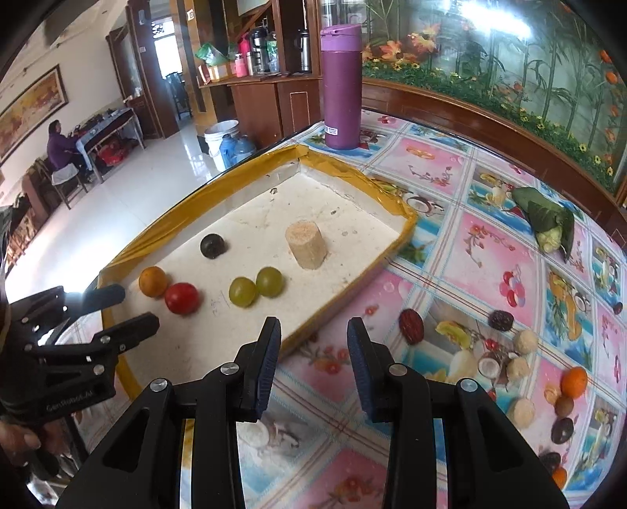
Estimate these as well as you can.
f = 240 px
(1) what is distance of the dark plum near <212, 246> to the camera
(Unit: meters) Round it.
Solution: ~0.23 m.
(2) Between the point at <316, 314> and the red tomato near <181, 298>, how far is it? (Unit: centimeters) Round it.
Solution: ~12 cm.
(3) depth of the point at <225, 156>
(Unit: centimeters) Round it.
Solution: ~149 cm.
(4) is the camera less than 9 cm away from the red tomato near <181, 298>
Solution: Nope.
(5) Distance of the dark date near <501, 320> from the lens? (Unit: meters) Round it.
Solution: ~0.16 m.
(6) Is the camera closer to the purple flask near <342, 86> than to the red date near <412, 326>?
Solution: Nope.
